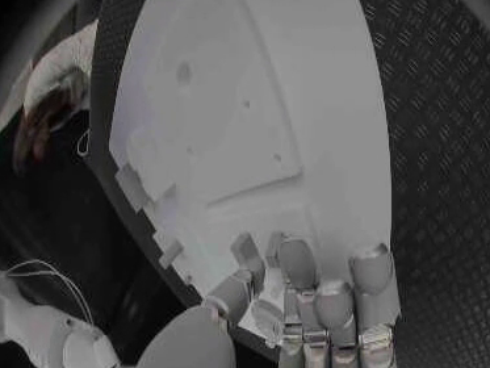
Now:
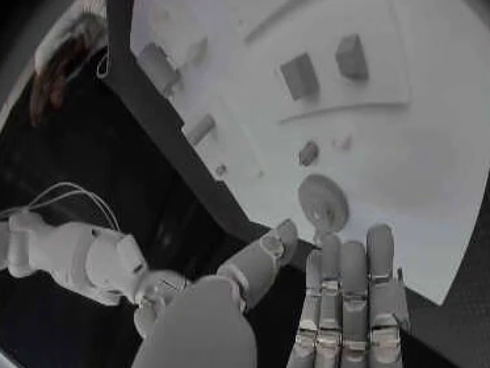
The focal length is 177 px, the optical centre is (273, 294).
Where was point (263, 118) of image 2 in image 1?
[222, 255]
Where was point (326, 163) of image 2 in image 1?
[272, 294]
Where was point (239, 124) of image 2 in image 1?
[204, 252]
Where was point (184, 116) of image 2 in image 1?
[156, 224]
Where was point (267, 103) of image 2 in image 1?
[225, 247]
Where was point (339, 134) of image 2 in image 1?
[279, 281]
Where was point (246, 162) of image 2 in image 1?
[210, 277]
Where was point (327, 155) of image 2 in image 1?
[272, 290]
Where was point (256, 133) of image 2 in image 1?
[218, 262]
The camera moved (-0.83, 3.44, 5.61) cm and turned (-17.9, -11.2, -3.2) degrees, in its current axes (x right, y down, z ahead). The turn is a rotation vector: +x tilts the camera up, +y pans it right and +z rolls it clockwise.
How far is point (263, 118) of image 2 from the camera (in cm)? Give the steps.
Same point in image 1: (222, 255)
Lens distortion: too large to triangulate
Depth by eye ≈ 14.4 cm
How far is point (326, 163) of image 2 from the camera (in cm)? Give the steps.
Same point in image 1: (272, 294)
Lens distortion: too large to triangulate
Depth by eye ≈ 14.4 cm
